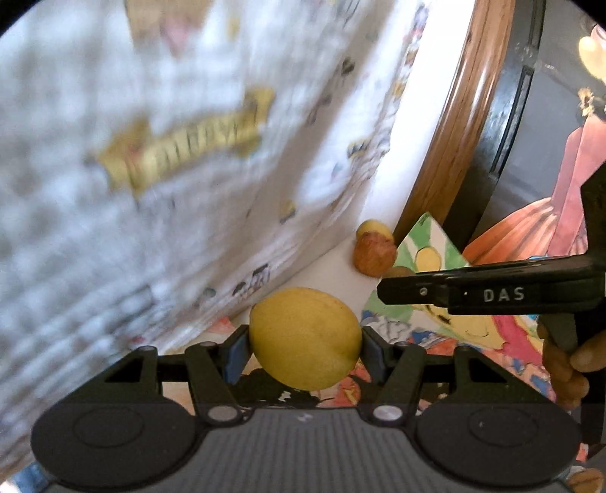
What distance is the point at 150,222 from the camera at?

Roughly 7.9 cm from the viewpoint.

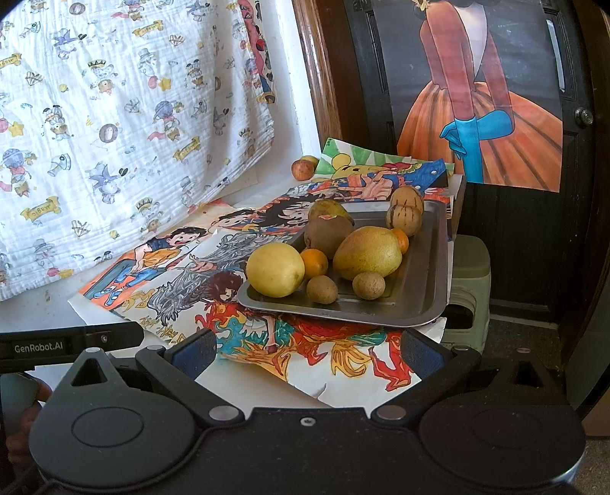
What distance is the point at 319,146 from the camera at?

Roughly 82.5 cm from the viewpoint.

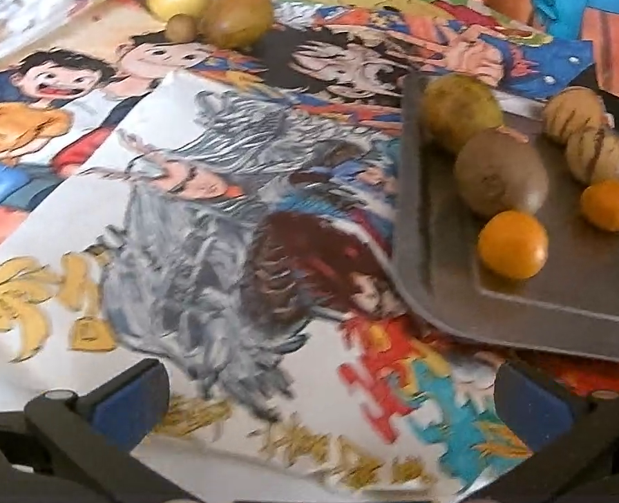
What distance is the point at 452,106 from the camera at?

Roughly 31.0 cm from the viewpoint.

